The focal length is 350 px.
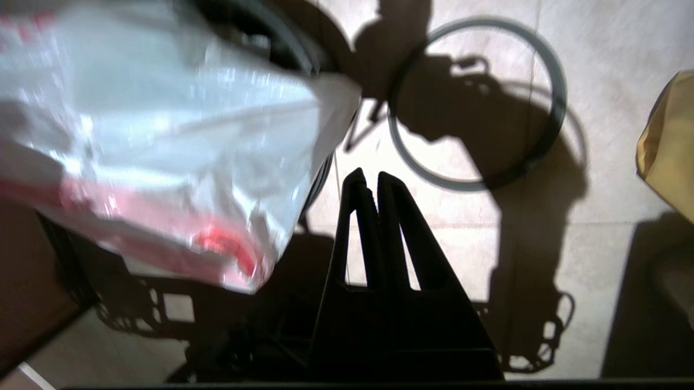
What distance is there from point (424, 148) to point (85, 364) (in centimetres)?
100.3

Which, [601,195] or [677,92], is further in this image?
[601,195]

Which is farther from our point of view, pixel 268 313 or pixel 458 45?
pixel 268 313

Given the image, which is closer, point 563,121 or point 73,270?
point 563,121

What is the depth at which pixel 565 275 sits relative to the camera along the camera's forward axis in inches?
23.55

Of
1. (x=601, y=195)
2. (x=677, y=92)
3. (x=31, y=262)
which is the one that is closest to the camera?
(x=677, y=92)

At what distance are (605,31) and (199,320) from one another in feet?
2.937

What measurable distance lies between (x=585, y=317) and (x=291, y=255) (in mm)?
544

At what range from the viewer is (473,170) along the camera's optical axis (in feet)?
1.842

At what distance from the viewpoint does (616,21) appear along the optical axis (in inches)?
18.25

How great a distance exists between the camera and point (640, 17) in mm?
459

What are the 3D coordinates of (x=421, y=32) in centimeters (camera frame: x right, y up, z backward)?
(10.6, 23.5, -50.3)

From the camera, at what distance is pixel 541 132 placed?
0.526 m

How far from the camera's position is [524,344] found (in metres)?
0.650

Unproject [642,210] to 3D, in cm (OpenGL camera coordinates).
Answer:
(46.5, -2.5, -54.5)

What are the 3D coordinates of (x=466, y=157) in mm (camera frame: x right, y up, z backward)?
(189, 60, -555)

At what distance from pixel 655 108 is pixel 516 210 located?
23.4 cm

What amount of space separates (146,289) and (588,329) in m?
0.888

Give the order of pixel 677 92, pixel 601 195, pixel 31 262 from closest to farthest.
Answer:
pixel 677 92 < pixel 601 195 < pixel 31 262

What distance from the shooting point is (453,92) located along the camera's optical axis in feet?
1.721

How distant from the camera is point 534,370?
66.7cm

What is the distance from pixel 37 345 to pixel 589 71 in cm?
105.8

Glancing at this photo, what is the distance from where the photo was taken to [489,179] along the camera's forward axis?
0.562m
